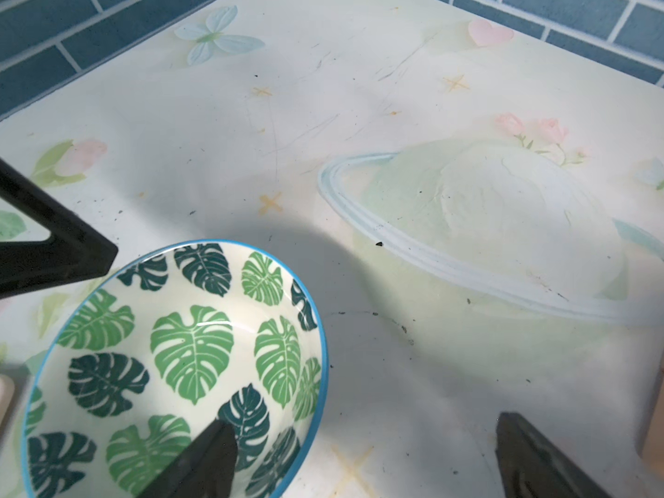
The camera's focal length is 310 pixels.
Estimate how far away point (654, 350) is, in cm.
19.5
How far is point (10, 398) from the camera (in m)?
0.190
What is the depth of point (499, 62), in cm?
33.9
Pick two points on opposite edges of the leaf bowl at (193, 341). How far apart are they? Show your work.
Actual size ≈ 12.6 cm
Opposite edges: (35, 379), (327, 379)
Size in pixels = 327 - 35 = 292 px
